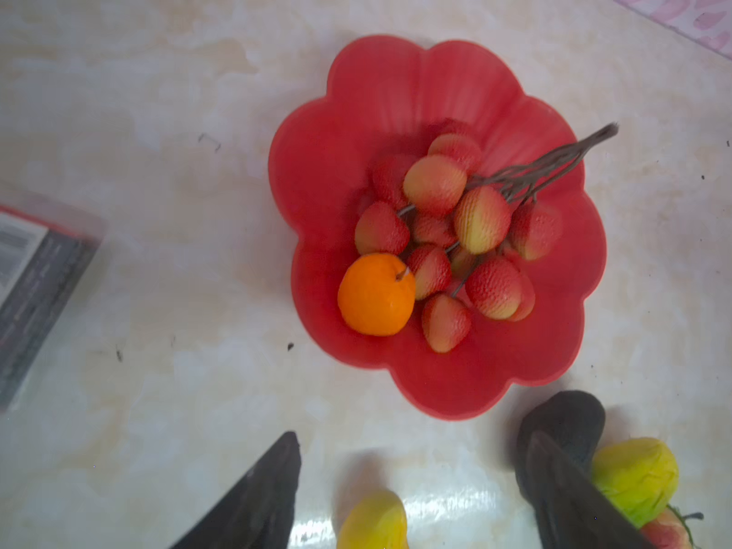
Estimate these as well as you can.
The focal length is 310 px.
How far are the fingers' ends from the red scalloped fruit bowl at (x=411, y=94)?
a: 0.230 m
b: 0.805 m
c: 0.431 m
a
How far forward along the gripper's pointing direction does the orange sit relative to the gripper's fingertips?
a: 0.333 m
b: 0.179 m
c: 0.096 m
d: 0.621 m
c
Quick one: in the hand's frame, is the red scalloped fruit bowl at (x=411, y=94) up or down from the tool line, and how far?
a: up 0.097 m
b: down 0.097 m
a
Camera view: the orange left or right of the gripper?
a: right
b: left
b
